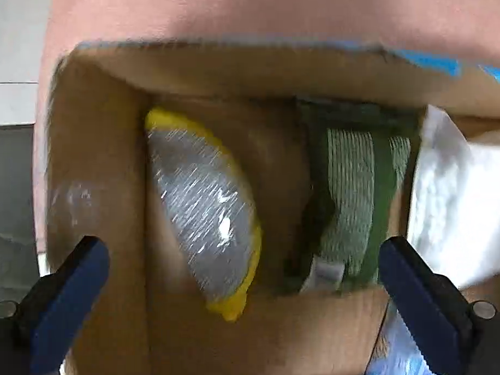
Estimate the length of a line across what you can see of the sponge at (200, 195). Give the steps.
Real span ~ 11.2 cm
Edges: (153, 107), (249, 285)
Span in the image = sqrt((249 - 153)**2 + (285 - 107)**2) = 202 px
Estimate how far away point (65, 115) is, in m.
0.109
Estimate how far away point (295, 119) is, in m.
0.203
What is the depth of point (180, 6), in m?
0.212
